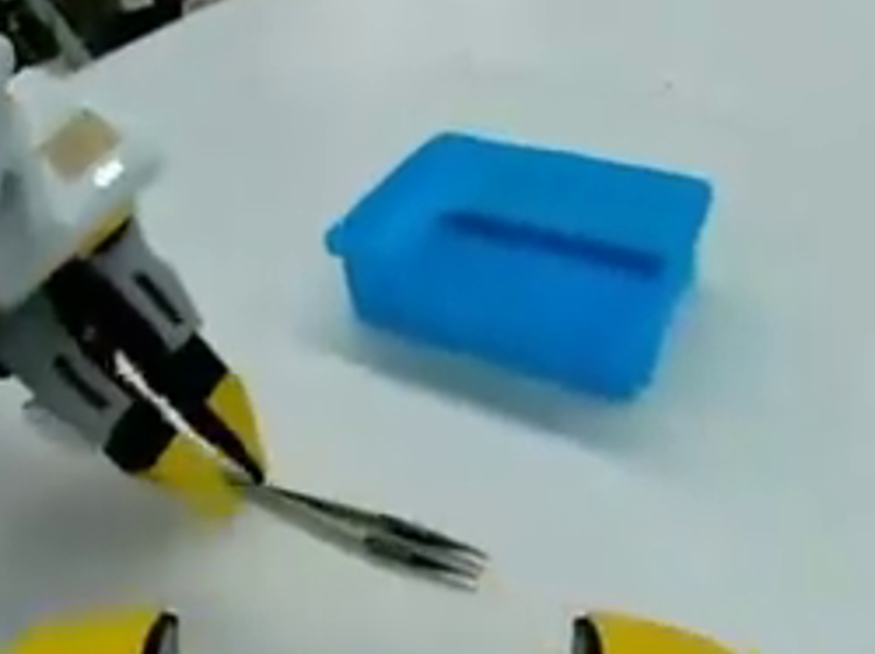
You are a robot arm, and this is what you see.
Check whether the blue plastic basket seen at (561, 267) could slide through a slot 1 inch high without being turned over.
no
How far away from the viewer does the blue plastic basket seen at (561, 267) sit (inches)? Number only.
15.4
